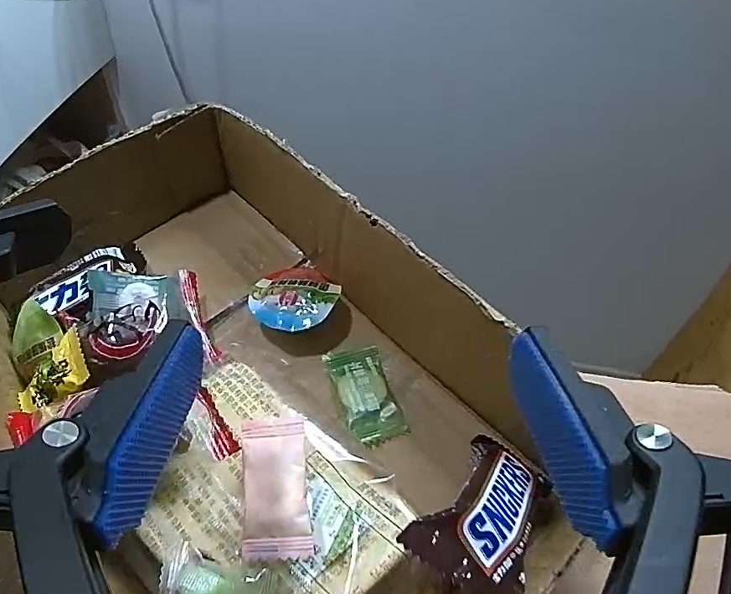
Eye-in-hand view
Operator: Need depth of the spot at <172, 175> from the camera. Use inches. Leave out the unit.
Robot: 10.3
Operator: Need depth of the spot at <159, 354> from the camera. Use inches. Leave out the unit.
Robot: 3.7
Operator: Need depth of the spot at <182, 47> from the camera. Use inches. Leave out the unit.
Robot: 23.3
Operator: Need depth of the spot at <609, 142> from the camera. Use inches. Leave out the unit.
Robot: 21.0
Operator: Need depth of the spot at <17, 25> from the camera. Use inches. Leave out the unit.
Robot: 17.4
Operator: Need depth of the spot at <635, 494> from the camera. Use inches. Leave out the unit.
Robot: 2.8
